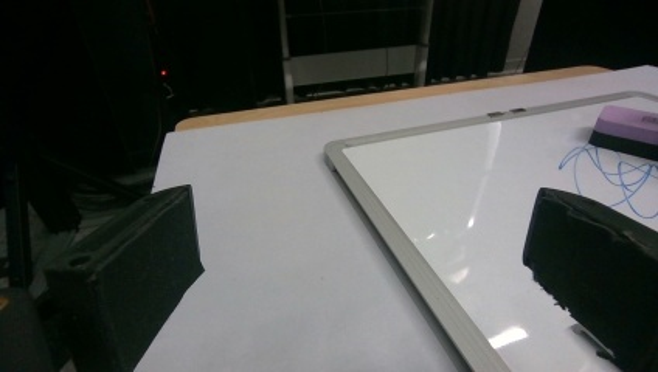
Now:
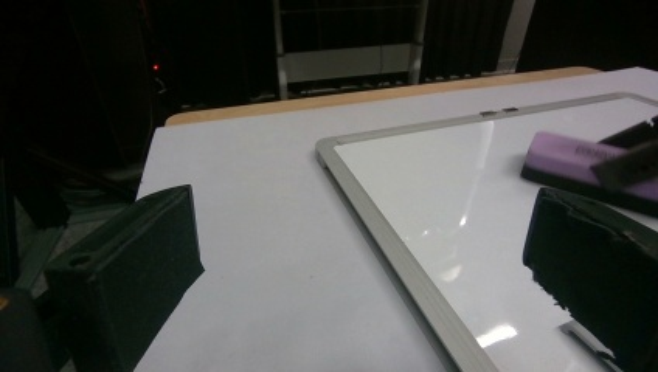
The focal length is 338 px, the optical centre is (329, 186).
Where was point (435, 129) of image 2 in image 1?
[442, 131]
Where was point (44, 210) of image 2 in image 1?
[56, 214]
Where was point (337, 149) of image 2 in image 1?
[345, 152]
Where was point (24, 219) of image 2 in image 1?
[37, 223]
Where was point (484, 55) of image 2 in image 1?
[491, 55]
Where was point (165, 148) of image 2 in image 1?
[175, 152]
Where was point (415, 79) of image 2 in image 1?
[421, 81]
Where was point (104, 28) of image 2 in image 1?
[114, 36]
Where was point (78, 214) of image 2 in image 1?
[89, 219]
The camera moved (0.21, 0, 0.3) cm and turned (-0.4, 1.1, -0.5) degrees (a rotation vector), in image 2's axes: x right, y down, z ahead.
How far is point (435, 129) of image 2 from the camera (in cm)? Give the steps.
In image 1: (442, 131)
Lens distortion: small
Without the rotation = (442, 131) rotated by (0.4, -1.1, 0.5) degrees = (435, 130)
Disparity in y = 130 - 129 = 1 px, too small to triangulate
Estimated depth: about 37.0 cm
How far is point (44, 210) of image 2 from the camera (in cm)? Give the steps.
In image 1: (56, 214)
Lens distortion: small
Without the rotation = (56, 214) rotated by (0.4, -1.1, 0.5) degrees = (45, 210)
Disparity in x = 45 - 44 = 1 px, too small to triangulate
Estimated depth: about 119.2 cm
